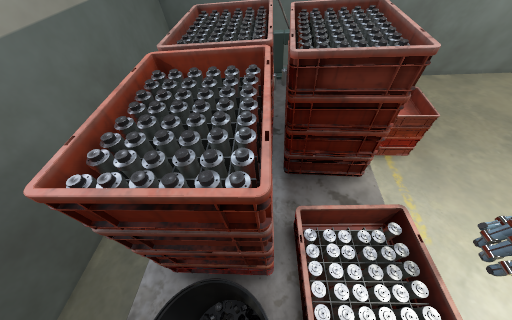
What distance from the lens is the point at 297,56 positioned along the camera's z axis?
1.405ft

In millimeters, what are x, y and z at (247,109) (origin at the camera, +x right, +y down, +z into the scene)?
(-15, -88, 342)

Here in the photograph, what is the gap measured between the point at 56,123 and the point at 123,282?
3.594ft

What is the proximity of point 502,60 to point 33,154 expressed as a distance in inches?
180.87

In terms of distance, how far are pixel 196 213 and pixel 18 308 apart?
5.098ft

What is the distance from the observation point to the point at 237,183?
0.236m

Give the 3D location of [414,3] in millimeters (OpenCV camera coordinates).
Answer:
(1655, -1634, 2052)

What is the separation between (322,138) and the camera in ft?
2.001

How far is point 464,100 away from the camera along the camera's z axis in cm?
222.6

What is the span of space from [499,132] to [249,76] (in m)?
2.789

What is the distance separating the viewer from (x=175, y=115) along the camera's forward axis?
0.360 metres

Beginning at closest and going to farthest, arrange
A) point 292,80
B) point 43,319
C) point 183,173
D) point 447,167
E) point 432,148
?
1. point 183,173
2. point 292,80
3. point 43,319
4. point 447,167
5. point 432,148

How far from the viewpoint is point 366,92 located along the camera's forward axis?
0.483m

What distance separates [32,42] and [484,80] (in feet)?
14.073

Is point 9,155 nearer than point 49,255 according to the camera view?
Yes

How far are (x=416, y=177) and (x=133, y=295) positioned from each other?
2.282m

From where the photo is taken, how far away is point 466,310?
109.4 cm

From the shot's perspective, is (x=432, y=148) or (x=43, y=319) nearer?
(x=43, y=319)

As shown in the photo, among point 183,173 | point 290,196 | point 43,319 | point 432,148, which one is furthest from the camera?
point 432,148

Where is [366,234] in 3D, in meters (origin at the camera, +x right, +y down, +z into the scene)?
(0.289, 0.195, 0.515)

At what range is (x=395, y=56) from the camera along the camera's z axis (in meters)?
0.406

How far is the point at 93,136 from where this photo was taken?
317mm

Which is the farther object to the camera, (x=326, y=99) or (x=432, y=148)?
(x=432, y=148)
